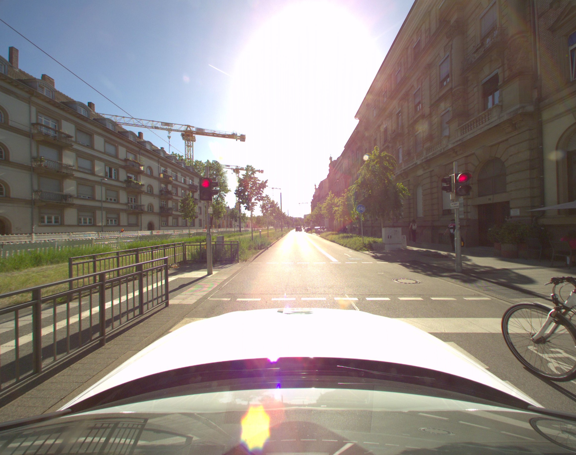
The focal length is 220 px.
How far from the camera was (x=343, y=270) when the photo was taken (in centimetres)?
761

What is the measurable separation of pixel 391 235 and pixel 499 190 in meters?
5.78

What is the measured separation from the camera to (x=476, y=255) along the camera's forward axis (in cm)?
987

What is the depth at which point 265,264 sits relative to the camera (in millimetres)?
9093

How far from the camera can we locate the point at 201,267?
8.48 m

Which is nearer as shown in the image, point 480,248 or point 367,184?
point 480,248

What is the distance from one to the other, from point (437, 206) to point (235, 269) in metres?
15.6

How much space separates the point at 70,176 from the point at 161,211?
55.4 feet

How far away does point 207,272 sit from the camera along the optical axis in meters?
7.48

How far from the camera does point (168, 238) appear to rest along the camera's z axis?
2371 cm

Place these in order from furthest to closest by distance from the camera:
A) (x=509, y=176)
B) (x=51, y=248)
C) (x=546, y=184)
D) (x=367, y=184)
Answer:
1. (x=367, y=184)
2. (x=51, y=248)
3. (x=509, y=176)
4. (x=546, y=184)

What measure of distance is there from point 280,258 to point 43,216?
2672 centimetres

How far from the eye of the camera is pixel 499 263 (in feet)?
25.8

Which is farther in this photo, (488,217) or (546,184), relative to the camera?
(488,217)

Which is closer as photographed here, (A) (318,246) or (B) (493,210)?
(B) (493,210)

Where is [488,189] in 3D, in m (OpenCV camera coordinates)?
(11.01, -2.05, 12.07)

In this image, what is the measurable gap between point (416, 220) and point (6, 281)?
2158cm

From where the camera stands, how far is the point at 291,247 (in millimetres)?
17512

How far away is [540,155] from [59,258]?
75.9 feet

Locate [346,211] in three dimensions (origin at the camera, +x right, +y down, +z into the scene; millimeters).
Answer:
(6647, -1729, 26427)

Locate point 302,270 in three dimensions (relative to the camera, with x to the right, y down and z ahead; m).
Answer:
(0.36, 1.55, 7.61)

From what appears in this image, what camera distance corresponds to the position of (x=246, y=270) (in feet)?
25.5

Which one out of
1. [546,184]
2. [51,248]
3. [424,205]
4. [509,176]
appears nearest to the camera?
[546,184]
